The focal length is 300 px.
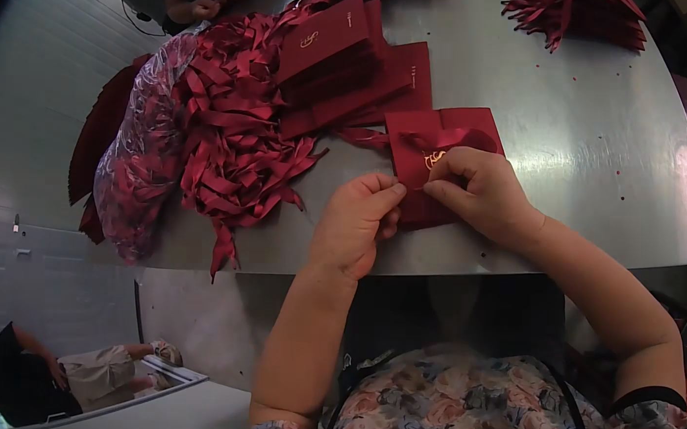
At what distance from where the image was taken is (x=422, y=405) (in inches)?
10.42

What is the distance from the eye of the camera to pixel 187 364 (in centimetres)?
156.3

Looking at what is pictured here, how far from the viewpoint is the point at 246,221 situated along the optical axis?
1.358ft

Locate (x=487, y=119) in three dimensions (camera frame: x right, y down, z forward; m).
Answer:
(0.175, -0.125, 0.334)

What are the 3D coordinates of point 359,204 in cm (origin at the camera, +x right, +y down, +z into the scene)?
(1.5, -0.9, 28.1)

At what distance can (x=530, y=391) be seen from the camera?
23.4cm

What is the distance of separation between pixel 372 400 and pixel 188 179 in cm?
40.5

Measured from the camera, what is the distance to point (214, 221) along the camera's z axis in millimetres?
445

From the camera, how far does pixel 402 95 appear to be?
0.374 meters

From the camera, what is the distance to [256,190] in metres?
0.422

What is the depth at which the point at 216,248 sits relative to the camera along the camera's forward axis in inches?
17.50

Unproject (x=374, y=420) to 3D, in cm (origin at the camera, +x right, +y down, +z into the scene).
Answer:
(2.2, 19.2, 23.5)

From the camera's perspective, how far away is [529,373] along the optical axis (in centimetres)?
26.1
